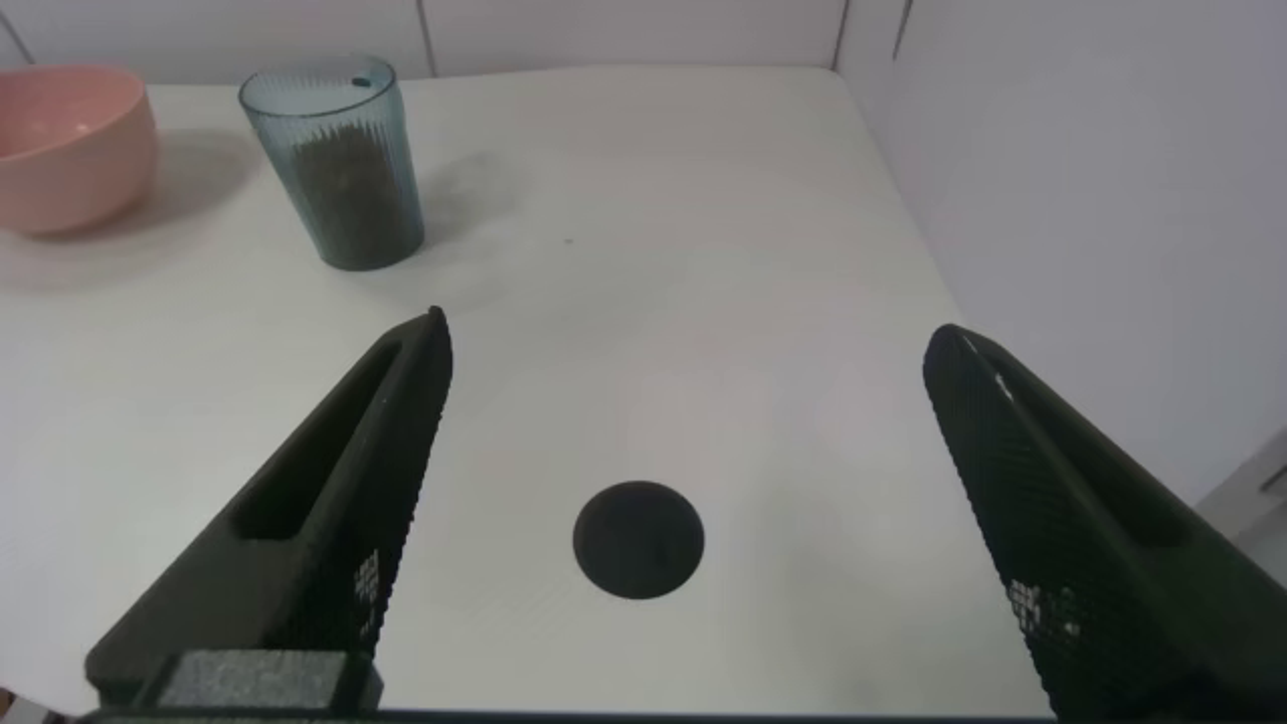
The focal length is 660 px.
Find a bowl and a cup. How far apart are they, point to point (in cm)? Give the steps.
Bowl: pixel (67, 145), depth ~ 39.1 cm
Cup: pixel (336, 159), depth ~ 36.1 cm
Gap across the image ~ 17.9 cm
Depth gap = 39.1 - 36.1 = 3.0 cm
Straight-line distance = sqrt(gap across the image**2 + depth gap**2) = sqrt(17.9**2 + 3.0**2) = 18.1 cm
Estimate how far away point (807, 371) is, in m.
0.363
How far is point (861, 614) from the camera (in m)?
0.270
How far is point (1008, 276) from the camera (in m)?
0.354
